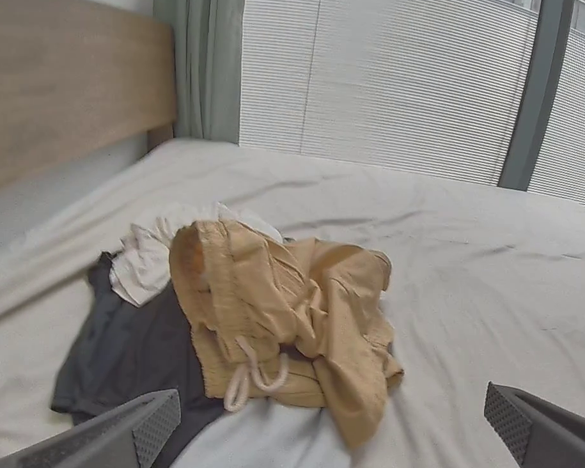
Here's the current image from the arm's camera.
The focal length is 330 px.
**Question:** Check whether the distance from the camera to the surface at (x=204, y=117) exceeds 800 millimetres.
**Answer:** yes

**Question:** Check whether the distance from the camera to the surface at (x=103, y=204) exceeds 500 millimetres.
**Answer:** yes

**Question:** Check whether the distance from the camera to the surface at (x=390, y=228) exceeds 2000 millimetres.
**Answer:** no

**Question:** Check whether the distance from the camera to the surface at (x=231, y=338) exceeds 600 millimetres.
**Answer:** no

